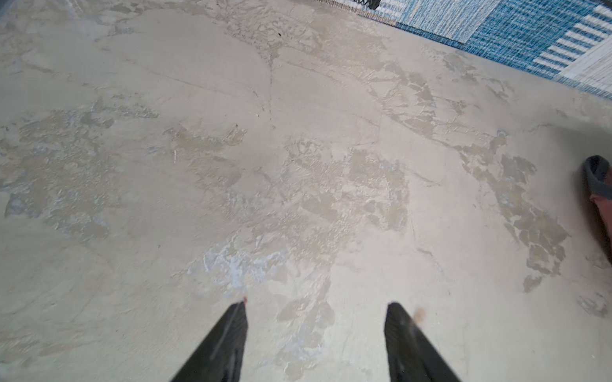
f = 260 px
Is the point at column 571, row 166 set back farther from the camera than the point at column 307, row 316? Yes.
depth check: the point at column 287, row 197 vs the point at column 450, row 143, which is farther The point at column 450, row 143.
What's the camera depth reading for the point at column 278, row 107? Roughly 290 mm.
